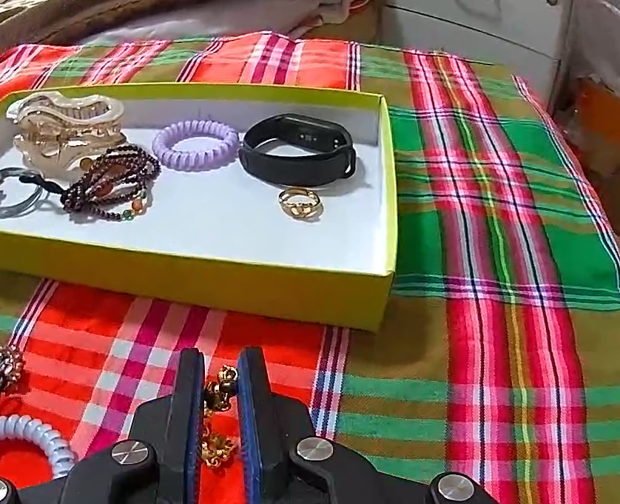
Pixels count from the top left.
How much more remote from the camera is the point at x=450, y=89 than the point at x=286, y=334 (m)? Around 0.164 m.
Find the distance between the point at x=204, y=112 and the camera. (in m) Around 0.282 m.
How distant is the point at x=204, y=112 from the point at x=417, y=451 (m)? Around 0.235 m.
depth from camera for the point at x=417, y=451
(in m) Around 0.151 m.
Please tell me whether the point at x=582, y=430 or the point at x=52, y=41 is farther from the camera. The point at x=52, y=41.
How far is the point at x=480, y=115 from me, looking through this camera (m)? Around 0.321 m.
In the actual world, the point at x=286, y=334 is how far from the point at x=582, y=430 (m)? Around 0.135 m.
